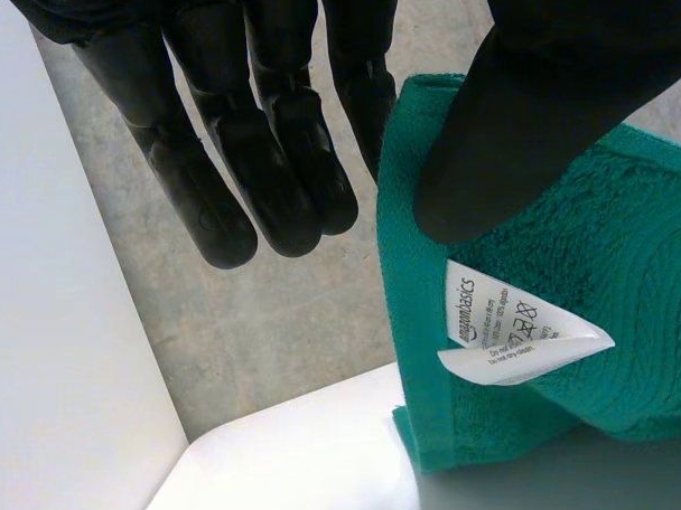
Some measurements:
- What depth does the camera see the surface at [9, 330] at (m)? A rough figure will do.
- 0.37 m
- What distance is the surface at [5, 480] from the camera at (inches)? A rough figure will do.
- 12 in
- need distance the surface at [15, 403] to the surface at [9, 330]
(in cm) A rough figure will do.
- 6 cm
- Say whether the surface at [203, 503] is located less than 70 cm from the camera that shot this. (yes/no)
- Yes
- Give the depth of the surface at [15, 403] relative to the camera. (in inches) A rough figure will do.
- 14 in
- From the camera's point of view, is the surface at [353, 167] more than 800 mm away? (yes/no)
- No
